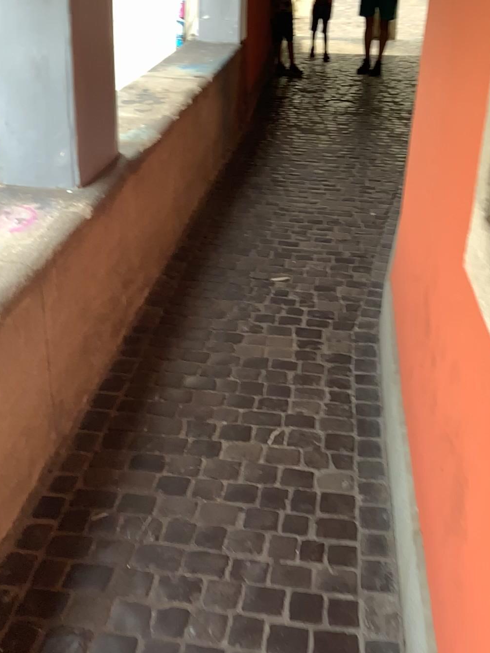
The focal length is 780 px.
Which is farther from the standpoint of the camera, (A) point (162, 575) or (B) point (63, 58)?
(B) point (63, 58)

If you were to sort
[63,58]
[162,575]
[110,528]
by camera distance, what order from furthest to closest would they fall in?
[63,58] → [110,528] → [162,575]

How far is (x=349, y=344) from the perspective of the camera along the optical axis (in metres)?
2.98

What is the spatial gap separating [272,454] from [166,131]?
177 centimetres

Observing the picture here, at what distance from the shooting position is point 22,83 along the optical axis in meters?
2.52

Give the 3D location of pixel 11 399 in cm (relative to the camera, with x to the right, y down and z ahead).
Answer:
(-58, 18, 197)

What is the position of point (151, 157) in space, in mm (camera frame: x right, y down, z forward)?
(-384, -695, 3266)

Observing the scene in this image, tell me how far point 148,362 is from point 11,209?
0.72 meters

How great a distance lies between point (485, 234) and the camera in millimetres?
1464

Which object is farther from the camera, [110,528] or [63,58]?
[63,58]

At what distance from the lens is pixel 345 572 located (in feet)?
6.38

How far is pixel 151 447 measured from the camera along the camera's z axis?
239 centimetres

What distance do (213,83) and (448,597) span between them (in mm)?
3821

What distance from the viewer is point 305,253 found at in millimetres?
3860

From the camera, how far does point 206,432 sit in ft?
8.07

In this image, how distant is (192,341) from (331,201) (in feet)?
6.36

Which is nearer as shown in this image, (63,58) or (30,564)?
(30,564)

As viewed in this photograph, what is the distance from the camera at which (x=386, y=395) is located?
2.65m

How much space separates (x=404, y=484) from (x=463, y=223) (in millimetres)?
688

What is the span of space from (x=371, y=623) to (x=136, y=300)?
1700 millimetres

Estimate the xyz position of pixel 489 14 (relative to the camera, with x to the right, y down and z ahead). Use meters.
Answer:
(0.47, -0.60, 1.53)

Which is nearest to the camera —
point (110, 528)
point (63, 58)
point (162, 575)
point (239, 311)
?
point (162, 575)

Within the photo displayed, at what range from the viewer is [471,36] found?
173cm
